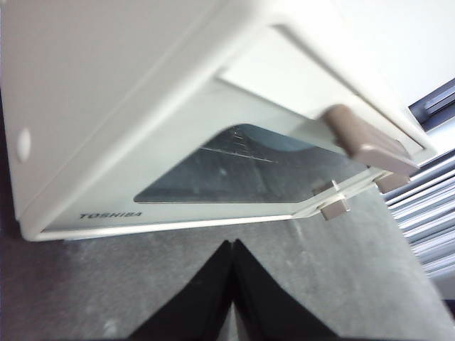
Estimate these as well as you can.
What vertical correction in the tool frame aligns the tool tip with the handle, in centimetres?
up: 3 centimeters
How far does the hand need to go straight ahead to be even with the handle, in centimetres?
4 centimeters
